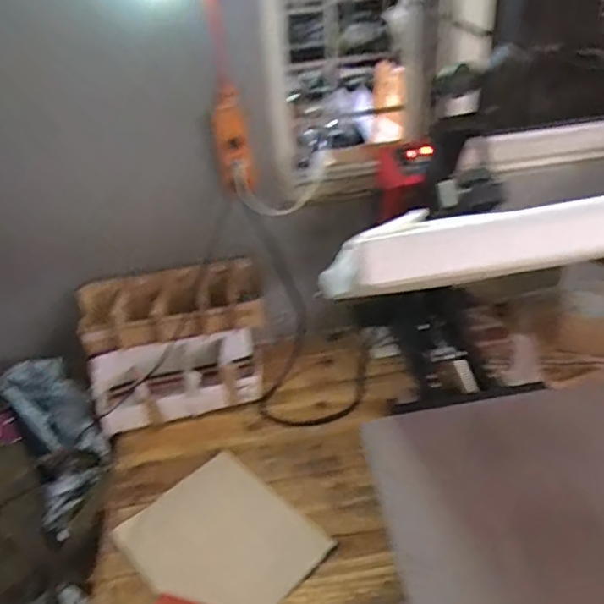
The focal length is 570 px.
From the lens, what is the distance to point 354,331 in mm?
1249

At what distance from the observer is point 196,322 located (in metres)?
1.077

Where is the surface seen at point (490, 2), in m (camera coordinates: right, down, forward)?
(0.337, -0.535, 1.019)

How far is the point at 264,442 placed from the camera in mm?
1001

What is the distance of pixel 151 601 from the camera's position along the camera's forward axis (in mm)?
777

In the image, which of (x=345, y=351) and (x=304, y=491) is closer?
(x=304, y=491)

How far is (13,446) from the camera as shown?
92.8 cm

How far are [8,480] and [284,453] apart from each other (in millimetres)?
439

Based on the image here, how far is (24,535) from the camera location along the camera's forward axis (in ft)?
2.912

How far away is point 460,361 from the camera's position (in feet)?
3.328

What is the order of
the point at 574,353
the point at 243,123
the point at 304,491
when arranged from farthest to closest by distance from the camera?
the point at 574,353 > the point at 243,123 > the point at 304,491

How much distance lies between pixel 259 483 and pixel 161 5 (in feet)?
2.545

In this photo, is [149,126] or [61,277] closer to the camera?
[149,126]

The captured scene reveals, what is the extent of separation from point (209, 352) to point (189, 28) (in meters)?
0.575

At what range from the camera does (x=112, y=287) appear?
3.658 ft

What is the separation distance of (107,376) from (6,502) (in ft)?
0.897

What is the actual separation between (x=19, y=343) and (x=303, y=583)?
770 millimetres

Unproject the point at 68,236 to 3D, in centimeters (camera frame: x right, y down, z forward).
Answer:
(-40.8, -11.4, 99.2)

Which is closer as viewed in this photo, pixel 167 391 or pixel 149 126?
pixel 149 126

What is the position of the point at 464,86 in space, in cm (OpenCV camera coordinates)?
(21.5, -28.5, 75.3)

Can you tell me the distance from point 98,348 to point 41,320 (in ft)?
0.477

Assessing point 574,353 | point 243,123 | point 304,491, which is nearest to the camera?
point 304,491

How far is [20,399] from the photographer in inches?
44.31
